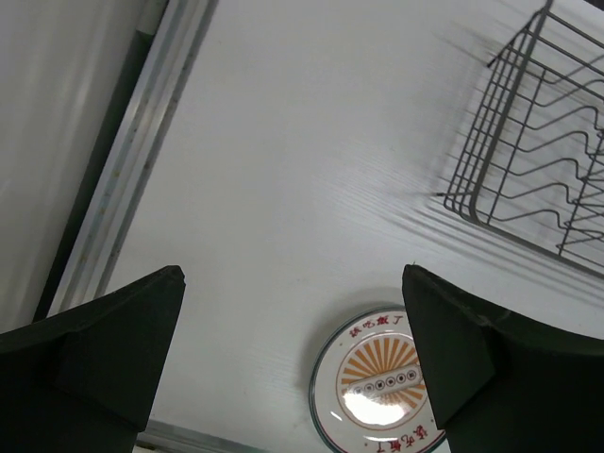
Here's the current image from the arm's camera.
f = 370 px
what is distance of the metal rail at <132, 170> to the camera

approx. 16.1 inches

what is distance of point <86, 264> to the camera

approx. 16.4 inches

what is distance of the sunburst plate at <382, 387> to the camera

approx. 18.2 inches

what is distance of point <130, 41> to the camera

approx. 16.7 inches

what is distance of point <190, 192> to the camera

approx. 16.3 inches

what is distance of point <517, 145> to the camera

approx. 18.4 inches

